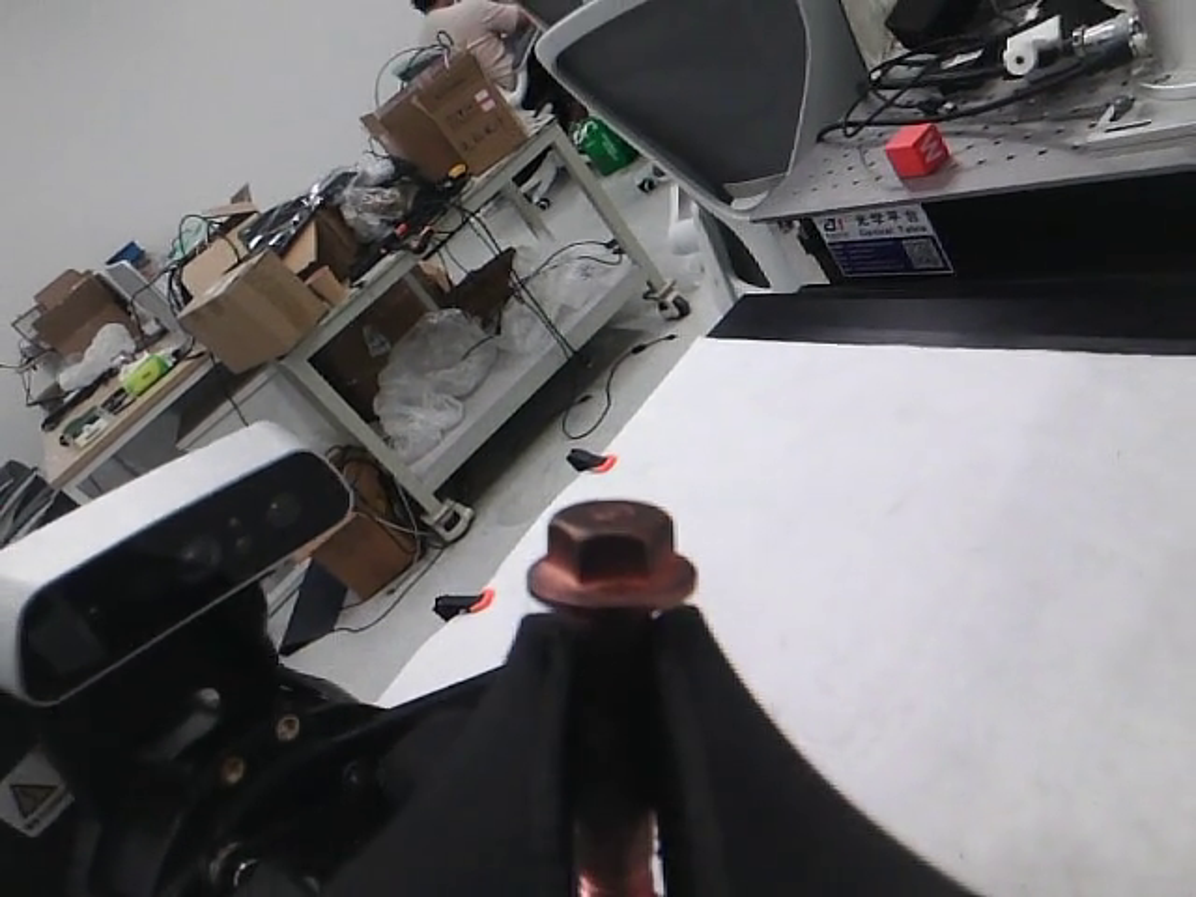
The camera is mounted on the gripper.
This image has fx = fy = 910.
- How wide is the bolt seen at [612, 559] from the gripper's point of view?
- 16 mm
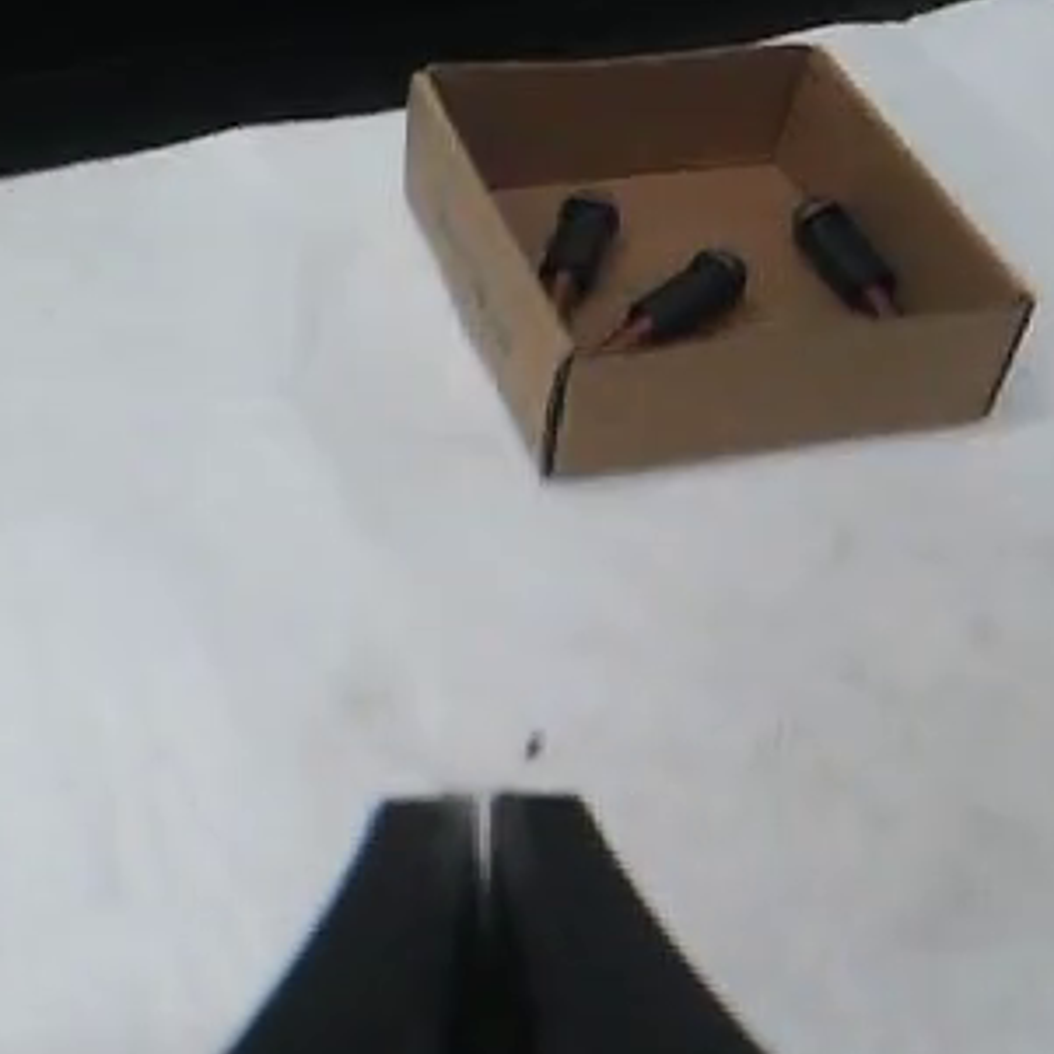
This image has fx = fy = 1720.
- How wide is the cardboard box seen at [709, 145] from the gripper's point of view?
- 180 mm
